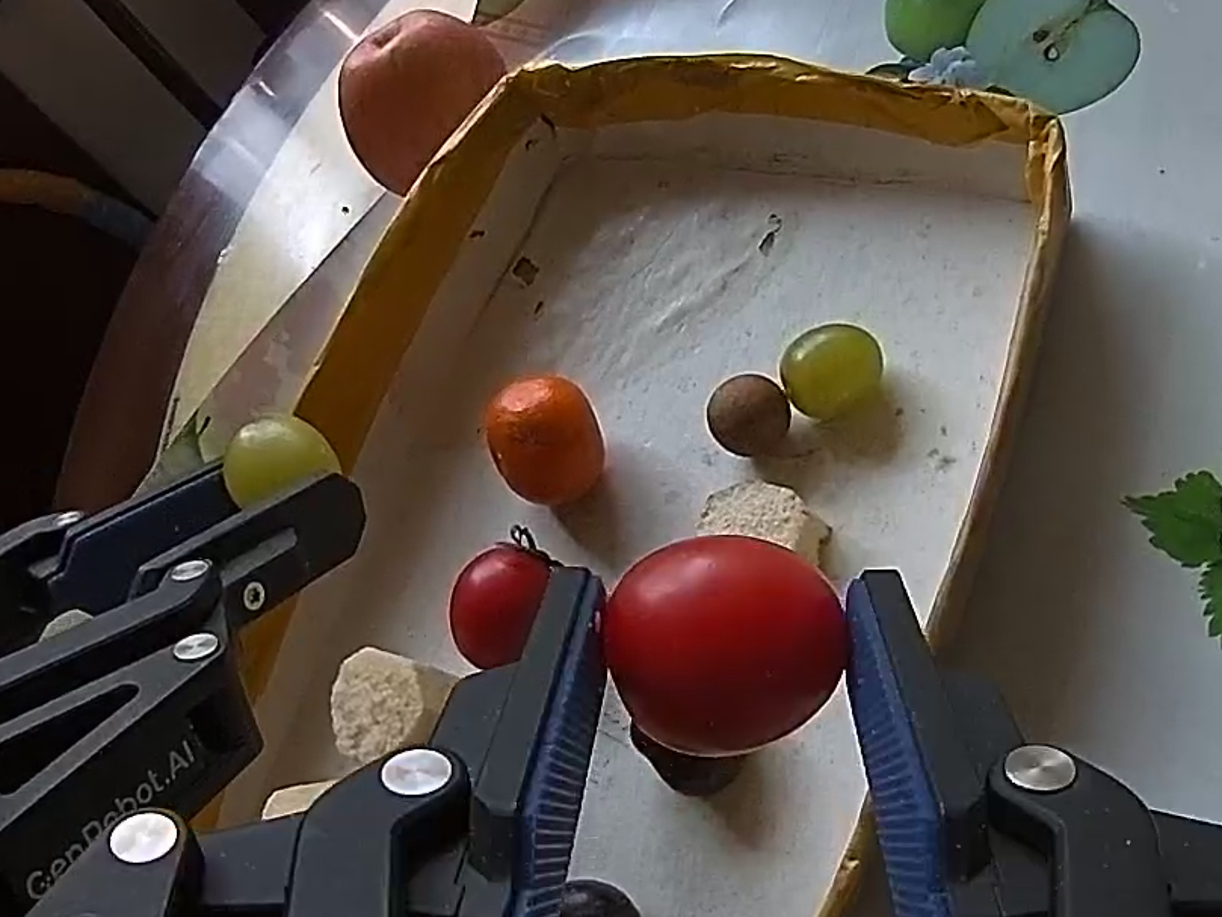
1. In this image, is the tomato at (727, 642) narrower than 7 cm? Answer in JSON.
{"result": true}
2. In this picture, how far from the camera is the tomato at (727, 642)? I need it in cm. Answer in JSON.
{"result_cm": 11.0}
